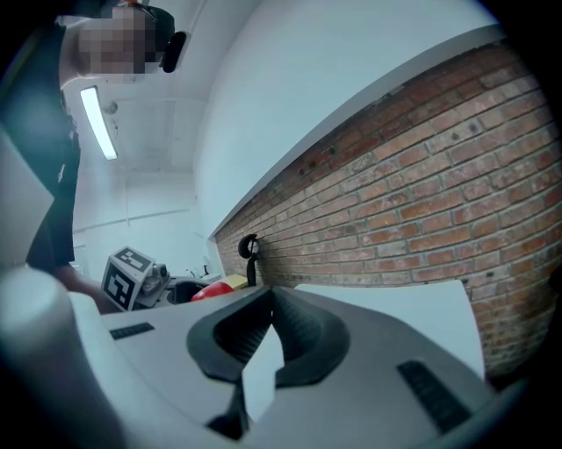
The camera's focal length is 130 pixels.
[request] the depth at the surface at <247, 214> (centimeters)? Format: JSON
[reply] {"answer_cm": 118.6}
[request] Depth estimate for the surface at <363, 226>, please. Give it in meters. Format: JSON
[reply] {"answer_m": 0.485}
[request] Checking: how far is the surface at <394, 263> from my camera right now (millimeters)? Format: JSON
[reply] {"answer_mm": 400}
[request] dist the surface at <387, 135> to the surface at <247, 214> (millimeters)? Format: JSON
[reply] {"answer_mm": 1107}
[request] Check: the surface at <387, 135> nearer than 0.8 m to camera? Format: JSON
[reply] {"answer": true}
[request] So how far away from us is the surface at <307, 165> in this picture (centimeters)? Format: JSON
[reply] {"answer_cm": 63.0}
